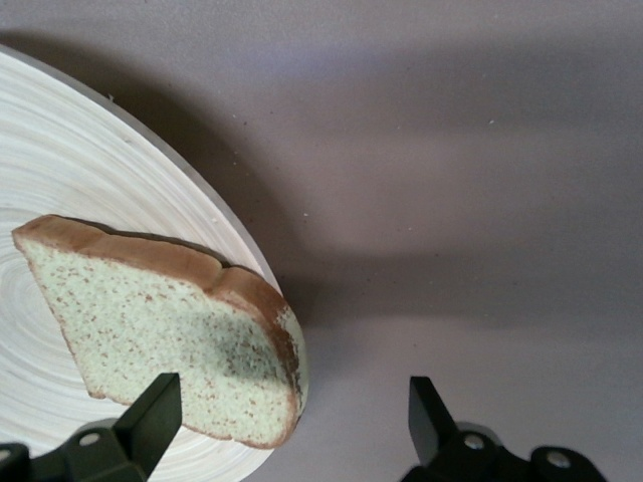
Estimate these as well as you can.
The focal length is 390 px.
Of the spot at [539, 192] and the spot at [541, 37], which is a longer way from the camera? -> I think the spot at [539, 192].
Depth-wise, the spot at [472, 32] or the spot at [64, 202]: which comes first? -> Going with the spot at [472, 32].
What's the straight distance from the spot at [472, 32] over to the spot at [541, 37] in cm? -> Estimated: 2.5 cm.
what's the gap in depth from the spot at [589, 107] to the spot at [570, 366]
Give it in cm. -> By about 6.0 cm.
